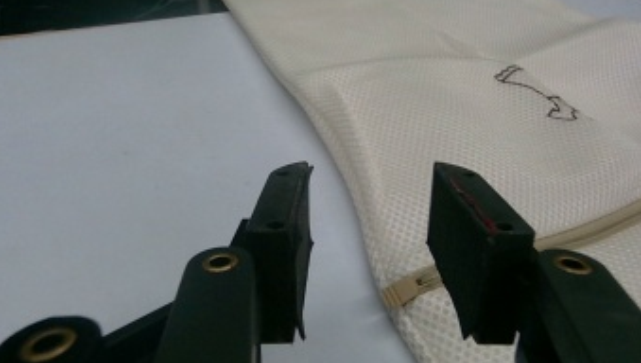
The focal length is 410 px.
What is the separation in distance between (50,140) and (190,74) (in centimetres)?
10.9

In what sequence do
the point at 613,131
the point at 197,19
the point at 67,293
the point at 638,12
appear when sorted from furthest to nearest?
the point at 638,12 → the point at 197,19 → the point at 613,131 → the point at 67,293

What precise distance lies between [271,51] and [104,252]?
209mm

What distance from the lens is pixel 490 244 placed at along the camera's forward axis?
0.241 ft

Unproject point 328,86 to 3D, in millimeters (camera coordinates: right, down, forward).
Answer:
(6, -69, 293)

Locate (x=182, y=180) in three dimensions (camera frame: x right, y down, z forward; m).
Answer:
(-0.082, -0.001, 0.247)

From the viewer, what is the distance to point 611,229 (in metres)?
0.237

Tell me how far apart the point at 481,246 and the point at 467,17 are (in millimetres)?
425

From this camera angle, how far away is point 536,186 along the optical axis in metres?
0.251

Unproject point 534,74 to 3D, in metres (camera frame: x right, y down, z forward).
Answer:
(0.191, -0.096, 0.359)

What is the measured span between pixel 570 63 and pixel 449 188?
1.188ft

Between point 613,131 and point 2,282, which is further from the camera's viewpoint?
point 613,131

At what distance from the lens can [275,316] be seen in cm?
8.0

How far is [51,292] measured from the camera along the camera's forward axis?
0.196 meters

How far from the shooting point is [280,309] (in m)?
0.079

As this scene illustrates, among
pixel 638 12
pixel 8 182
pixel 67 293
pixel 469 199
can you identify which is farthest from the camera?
pixel 638 12

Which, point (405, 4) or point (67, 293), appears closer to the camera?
point (67, 293)

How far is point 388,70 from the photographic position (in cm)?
31.5

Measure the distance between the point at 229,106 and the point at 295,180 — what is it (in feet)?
0.718

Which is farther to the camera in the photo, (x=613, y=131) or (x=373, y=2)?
(x=373, y=2)

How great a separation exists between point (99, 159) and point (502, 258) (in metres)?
0.249

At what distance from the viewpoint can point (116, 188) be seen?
0.789ft

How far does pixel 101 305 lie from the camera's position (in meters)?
0.193
